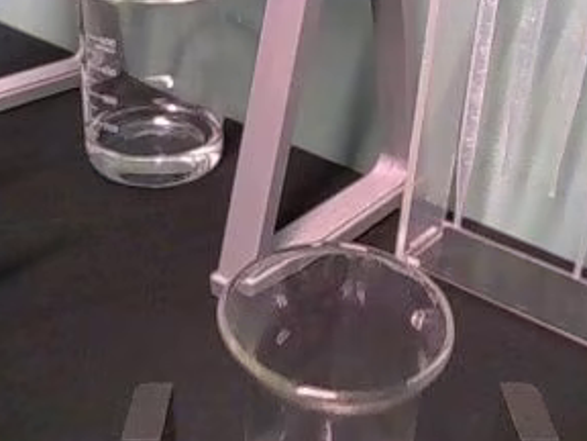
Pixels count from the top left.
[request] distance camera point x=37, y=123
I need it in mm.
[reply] About 550 millimeters.
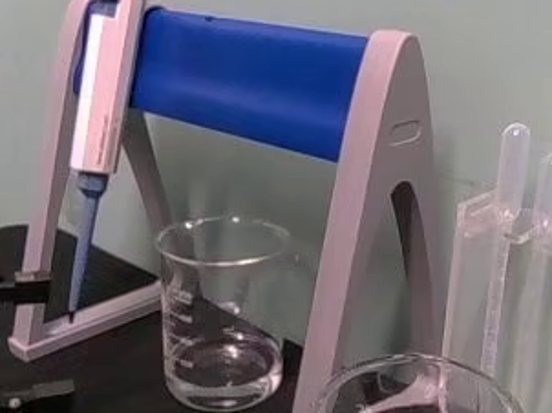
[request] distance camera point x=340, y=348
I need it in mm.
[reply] About 387 millimeters.
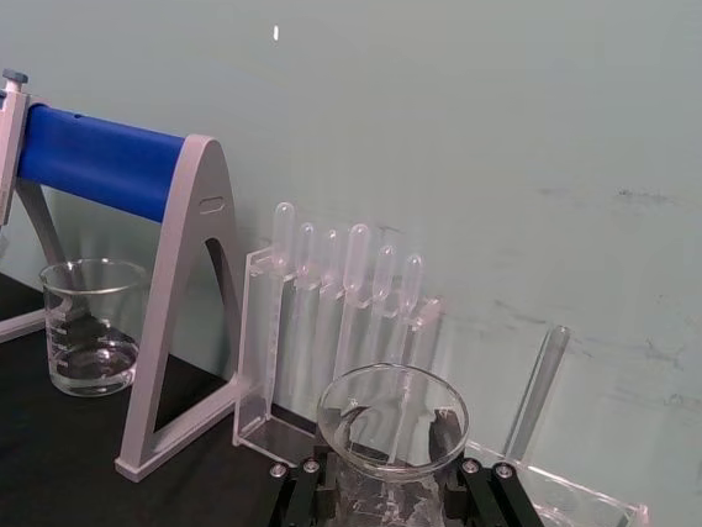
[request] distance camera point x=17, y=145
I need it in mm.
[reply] About 441 millimeters.
